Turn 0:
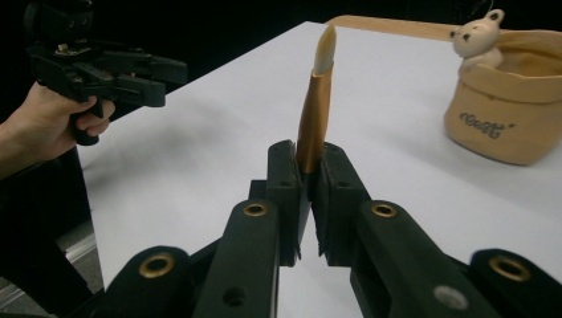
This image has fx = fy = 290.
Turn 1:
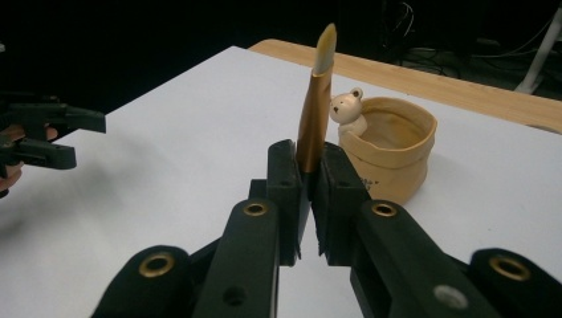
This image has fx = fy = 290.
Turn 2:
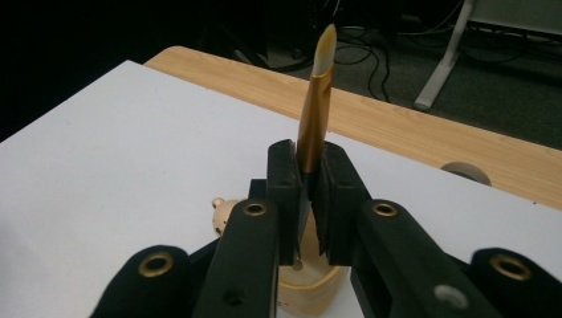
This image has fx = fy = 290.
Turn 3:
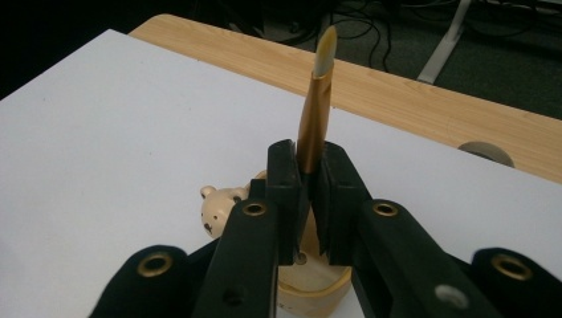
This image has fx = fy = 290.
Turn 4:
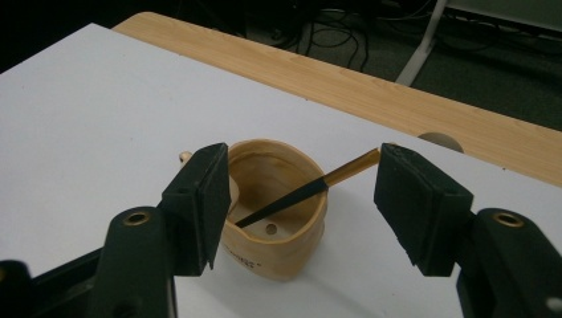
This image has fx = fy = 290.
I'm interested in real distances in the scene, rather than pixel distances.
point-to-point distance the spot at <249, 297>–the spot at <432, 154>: 8.1 inches
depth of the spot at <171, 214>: 2.8 inches
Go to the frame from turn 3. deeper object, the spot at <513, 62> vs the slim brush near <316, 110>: the spot at <513, 62>
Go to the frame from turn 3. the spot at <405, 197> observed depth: 9.2 inches
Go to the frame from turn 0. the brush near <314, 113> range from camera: 3.5 inches
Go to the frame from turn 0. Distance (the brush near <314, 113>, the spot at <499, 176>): 8.2 inches
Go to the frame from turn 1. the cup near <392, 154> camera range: 8.5 inches
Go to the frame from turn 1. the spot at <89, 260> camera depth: 11.3 inches
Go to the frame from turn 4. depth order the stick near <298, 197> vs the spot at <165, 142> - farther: the spot at <165, 142>
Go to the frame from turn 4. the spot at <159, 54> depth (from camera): 15.9 inches
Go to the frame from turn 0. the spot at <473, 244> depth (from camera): 7.4 inches
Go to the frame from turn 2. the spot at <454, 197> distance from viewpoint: 10.4 inches
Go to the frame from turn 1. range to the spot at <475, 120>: 13.0 inches
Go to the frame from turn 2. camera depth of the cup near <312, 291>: 6.4 inches
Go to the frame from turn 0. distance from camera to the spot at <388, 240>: 2.4 inches
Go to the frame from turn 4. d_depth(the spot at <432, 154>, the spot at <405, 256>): 2.2 inches
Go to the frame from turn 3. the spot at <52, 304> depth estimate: 8.7 inches
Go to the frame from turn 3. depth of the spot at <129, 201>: 10.5 inches
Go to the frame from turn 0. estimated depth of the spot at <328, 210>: 3.2 inches
